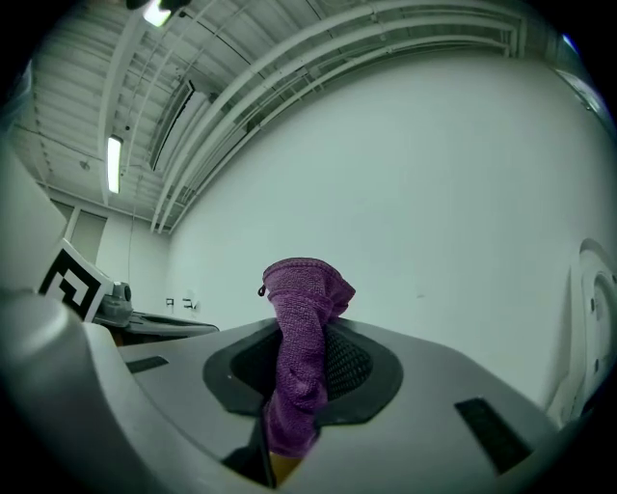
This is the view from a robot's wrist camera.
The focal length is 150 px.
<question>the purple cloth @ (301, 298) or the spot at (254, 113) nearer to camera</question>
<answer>purple cloth @ (301, 298)</answer>
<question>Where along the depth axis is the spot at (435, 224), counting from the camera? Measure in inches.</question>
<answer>15.5</answer>
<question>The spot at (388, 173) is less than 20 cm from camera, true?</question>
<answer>no</answer>
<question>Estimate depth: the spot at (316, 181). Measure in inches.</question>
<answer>27.0</answer>
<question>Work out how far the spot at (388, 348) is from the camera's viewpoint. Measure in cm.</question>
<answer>5.4</answer>
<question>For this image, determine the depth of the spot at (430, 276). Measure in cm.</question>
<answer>37.4</answer>
